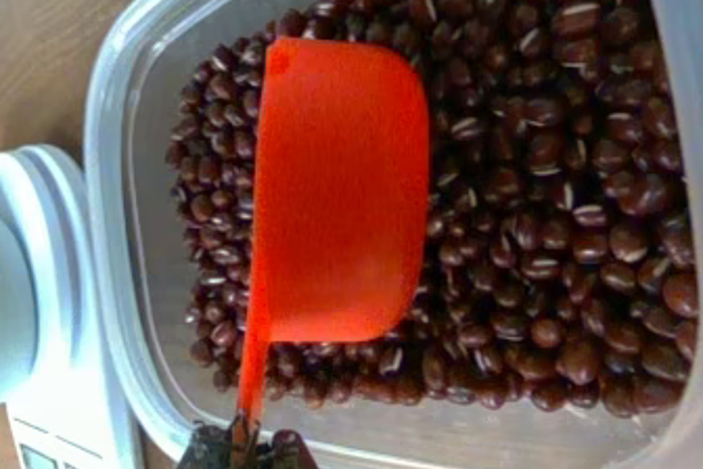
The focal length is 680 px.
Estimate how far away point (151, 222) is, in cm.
19.6
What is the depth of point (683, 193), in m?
0.105
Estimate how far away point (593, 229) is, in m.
0.120
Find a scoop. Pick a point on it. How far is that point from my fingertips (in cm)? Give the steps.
Where the fingertips would meet: at (258, 463), depth: about 9.5 cm
Scoop: at (342, 130), depth: about 11.4 cm
Ahead = object depth - fingertip depth = 11.4 - 9.5 = 1.9 cm
Right of the fingertips: about 1.4 cm
Down from the fingertips: about -4.9 cm
Distance = sqrt(ahead^2 + right^2 + down^2) = sqrt(1.9^2 + 1.4^2 + (-4.9)^2) = 5.4 cm
